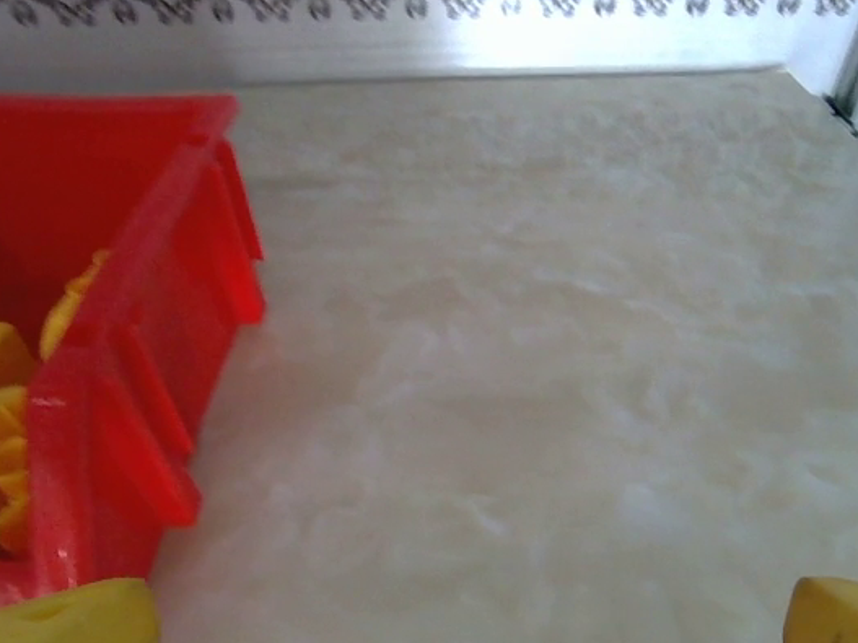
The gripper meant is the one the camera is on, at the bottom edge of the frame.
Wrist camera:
<question>how far left or right do the fingers have to go to be in line with the red tray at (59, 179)
I need it in inches. Answer in JSON. Use signs: + is right.</question>
<answer>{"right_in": -6.2}</answer>
<question>To line the tool tip up with the red tray, do you move up or down in the image? Answer in JSON.</question>
<answer>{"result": "up"}</answer>
<question>How much reach is still needed along the approach axis to get level with the red tray? I need it in inches. Answer in JSON.</question>
<answer>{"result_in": 7.2}</answer>
